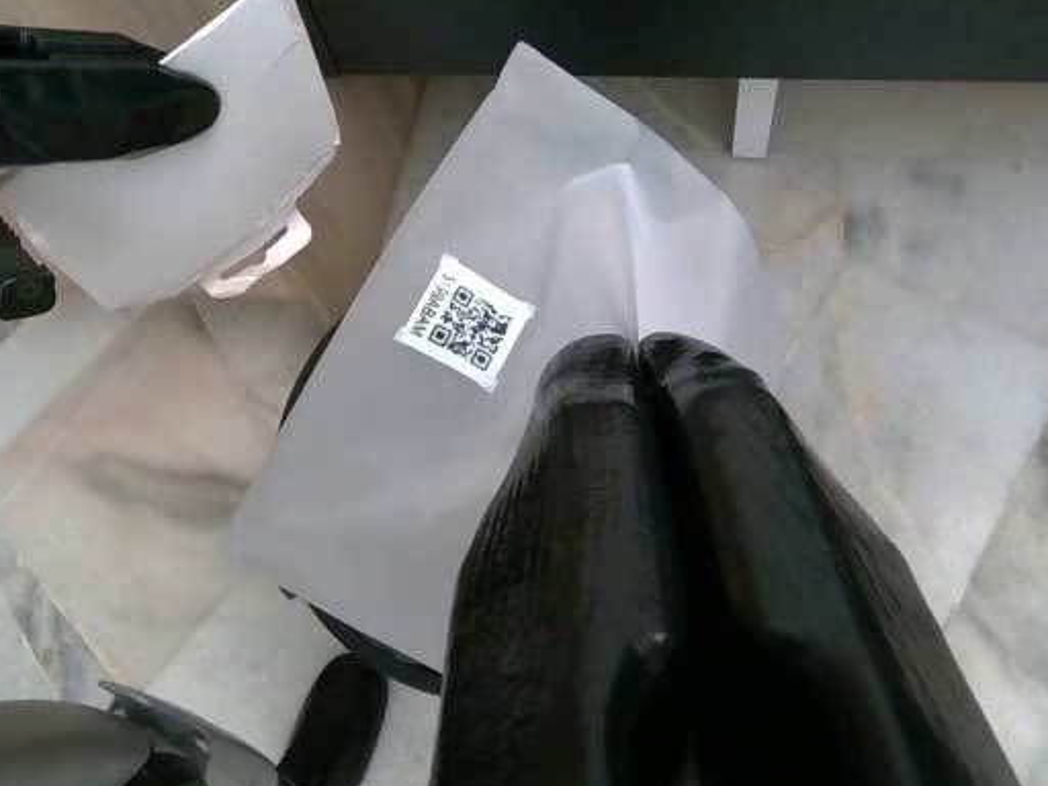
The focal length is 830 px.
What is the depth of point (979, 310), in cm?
79.5
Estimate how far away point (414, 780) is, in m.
0.673
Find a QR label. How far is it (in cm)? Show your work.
Pixel: (498, 334)
Edge pixels: (421, 297), (511, 346)
Span in pixels = √((511 − 421)² + (346 − 297)²) = 102 px
Real span ≈ 1.6 cm
Distance from the camera = focal length × real span ÷ span in pixels = 830 × 1.6 ÷ 102 = 13.0 cm
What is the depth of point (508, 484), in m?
0.068
